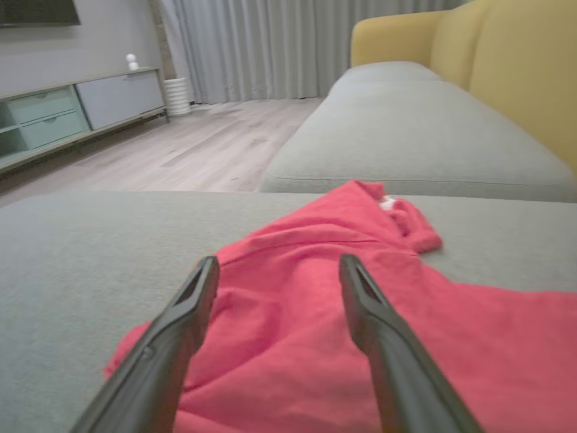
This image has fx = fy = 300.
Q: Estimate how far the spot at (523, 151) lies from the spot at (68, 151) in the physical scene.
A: Looks like 276.7 centimeters.
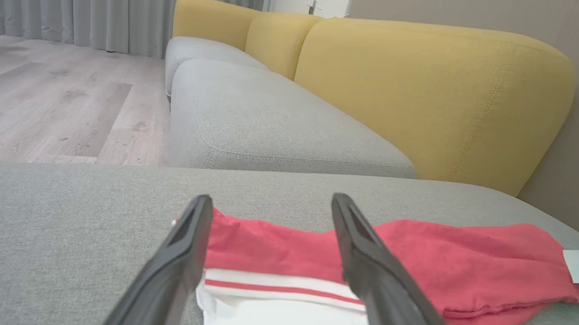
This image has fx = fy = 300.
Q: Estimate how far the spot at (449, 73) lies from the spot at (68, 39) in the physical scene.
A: Looks like 337.8 centimeters.
